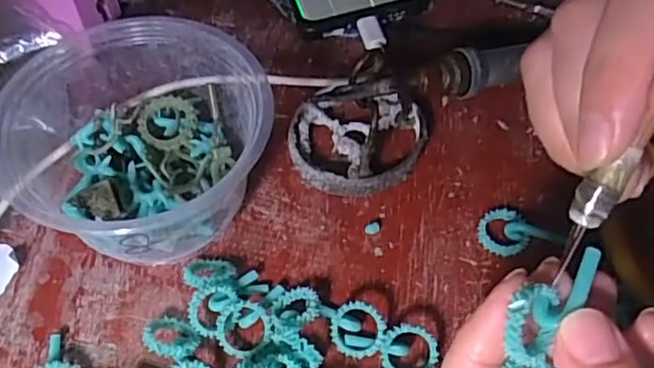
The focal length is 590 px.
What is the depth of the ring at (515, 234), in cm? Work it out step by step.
Edges: (496, 207), (561, 244)
Actual span: about 3.4 cm
Span in the image = sqrt((561 - 496)^2 + (244 - 207)^2) = 75 px
Distance from the camera = focal length * actual span / span in the image = 590 * 3.4 / 75 = 26.7 cm
